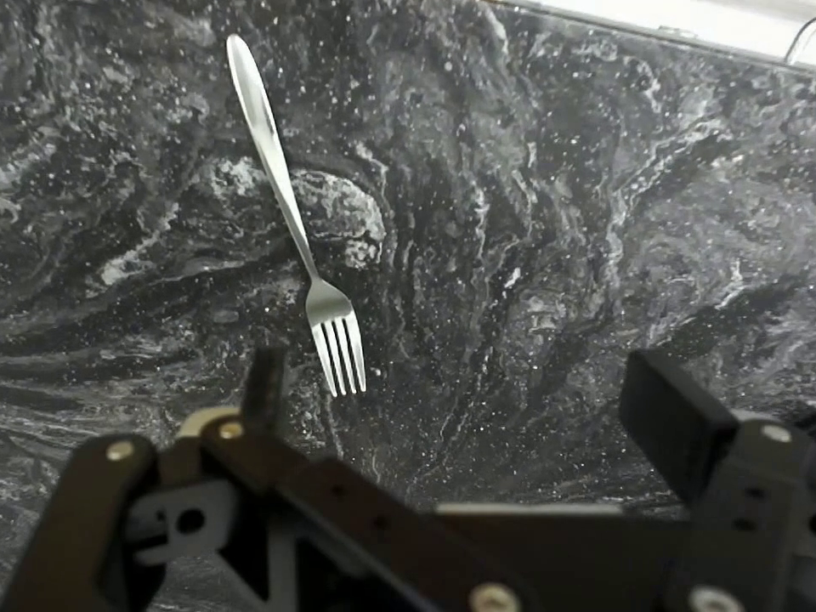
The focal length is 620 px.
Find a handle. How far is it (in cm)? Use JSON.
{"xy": [244, 69], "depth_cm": 28.1}
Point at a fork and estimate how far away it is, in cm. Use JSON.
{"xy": [331, 313], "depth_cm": 35.3}
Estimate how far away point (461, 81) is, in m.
0.284
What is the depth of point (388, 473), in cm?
42.9
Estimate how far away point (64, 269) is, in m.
0.346
